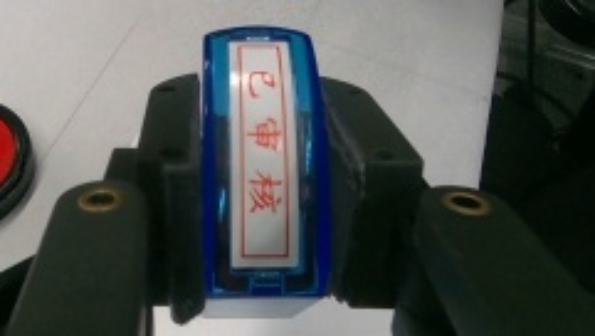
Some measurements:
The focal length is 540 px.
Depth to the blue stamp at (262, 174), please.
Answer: roughly 99 mm
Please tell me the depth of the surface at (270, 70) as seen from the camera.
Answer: roughly 105 mm
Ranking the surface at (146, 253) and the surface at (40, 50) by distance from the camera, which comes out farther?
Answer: the surface at (40, 50)
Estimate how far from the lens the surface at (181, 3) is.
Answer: roughly 310 mm
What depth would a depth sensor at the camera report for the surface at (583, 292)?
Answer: roughly 68 mm
